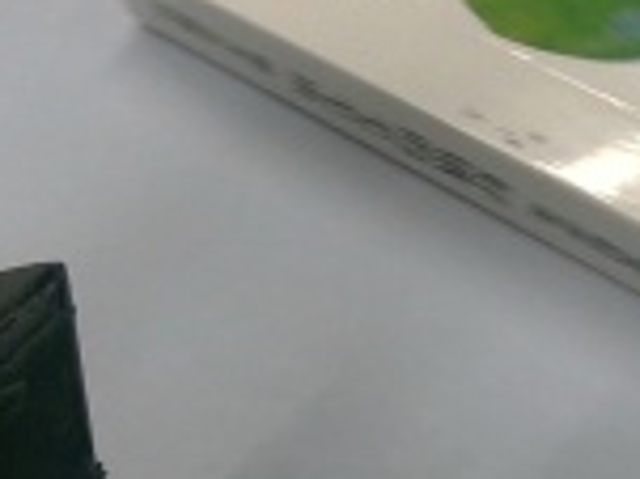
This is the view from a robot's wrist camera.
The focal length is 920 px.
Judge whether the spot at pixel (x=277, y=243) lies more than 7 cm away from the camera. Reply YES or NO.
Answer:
YES
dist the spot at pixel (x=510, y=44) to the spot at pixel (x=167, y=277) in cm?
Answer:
A string stretched from the spot at pixel (x=510, y=44) to the spot at pixel (x=167, y=277) would measure 6.0 cm.
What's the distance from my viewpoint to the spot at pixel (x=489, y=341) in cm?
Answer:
From where the picture was taken, the spot at pixel (x=489, y=341) is about 12.7 cm away.
